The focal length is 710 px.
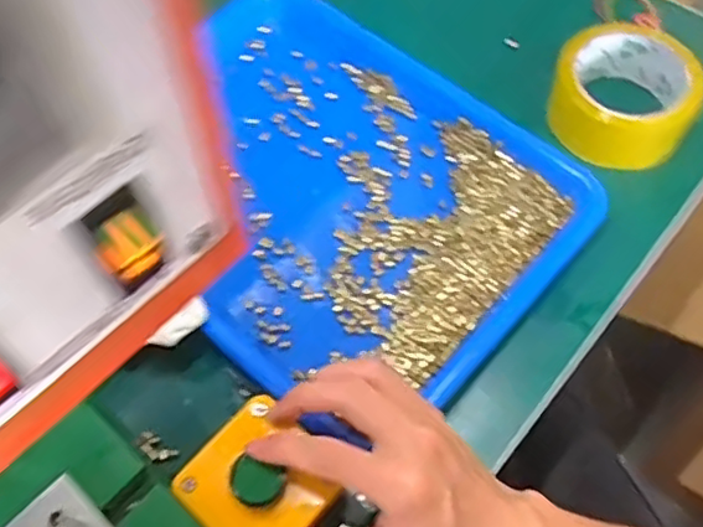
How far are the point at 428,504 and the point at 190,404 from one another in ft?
0.625

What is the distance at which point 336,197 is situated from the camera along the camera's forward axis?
1.660ft

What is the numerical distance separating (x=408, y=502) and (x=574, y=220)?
231 millimetres

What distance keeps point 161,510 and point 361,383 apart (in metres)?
0.118

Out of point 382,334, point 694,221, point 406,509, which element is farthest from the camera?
point 694,221

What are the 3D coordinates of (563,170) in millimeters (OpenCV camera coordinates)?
(147, -65, 484)

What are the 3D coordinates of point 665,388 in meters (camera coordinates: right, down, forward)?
(0.462, 0.184, 1.038)

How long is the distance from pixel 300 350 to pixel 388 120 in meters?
0.192

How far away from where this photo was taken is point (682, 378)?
40.02 inches

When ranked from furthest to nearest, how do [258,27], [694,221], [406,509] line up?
[694,221] > [258,27] > [406,509]

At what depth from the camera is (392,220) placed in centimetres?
49.4

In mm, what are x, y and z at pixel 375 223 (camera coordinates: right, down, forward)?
(17, -28, 494)

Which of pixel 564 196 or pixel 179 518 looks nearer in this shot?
pixel 179 518

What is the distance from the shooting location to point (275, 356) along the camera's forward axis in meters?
0.457

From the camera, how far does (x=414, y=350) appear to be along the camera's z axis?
17.65 inches

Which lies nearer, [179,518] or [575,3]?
[179,518]

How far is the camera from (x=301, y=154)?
0.522 meters

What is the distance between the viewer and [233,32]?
1.886 feet

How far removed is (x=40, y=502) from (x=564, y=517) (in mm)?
270

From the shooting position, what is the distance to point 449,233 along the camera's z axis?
0.486 meters

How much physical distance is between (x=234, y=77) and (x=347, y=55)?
0.304 feet

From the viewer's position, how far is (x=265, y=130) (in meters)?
0.533

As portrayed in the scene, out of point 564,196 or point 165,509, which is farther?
point 564,196
